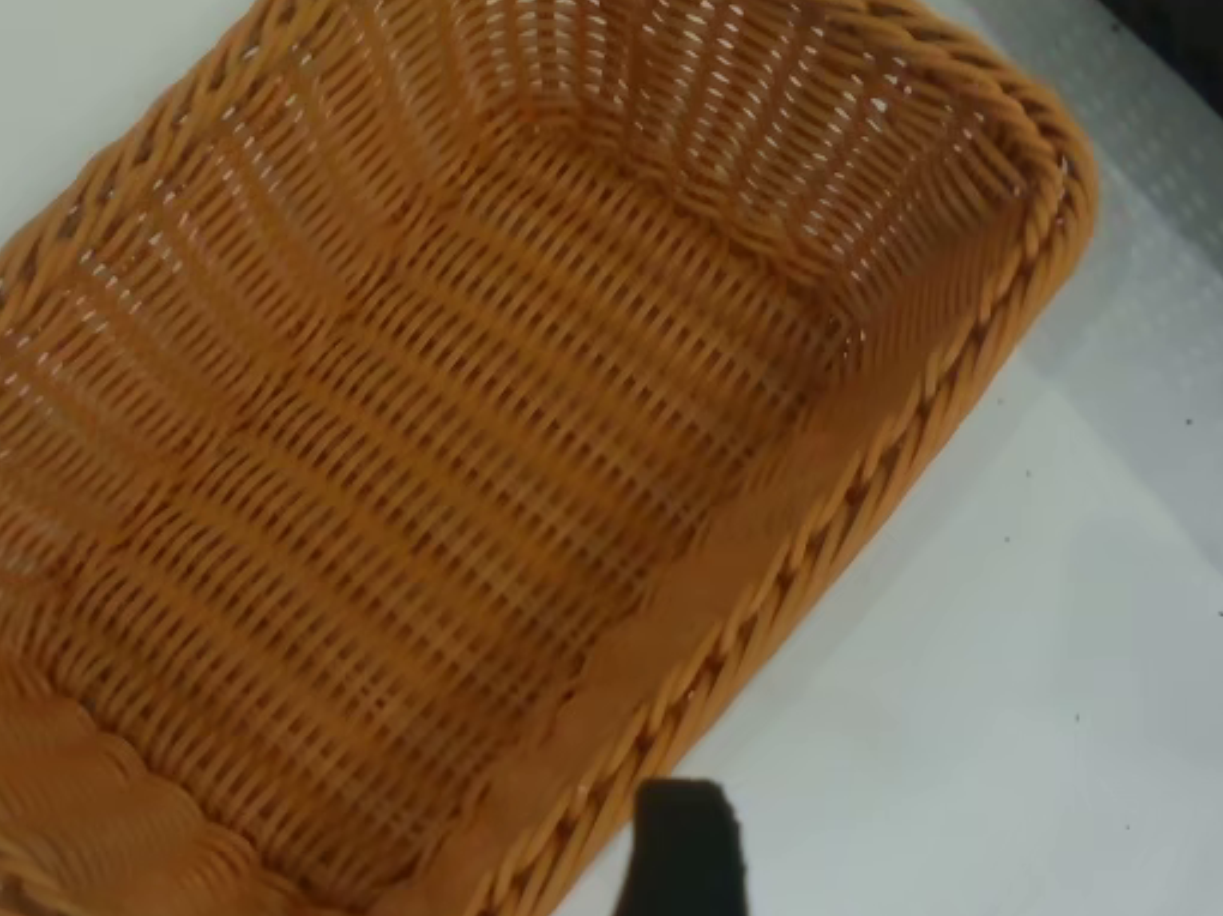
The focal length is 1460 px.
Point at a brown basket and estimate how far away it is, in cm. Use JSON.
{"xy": [260, 593], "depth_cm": 41.7}
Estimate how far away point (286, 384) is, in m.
0.439
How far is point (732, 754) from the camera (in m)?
0.411
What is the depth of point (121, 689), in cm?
40.9
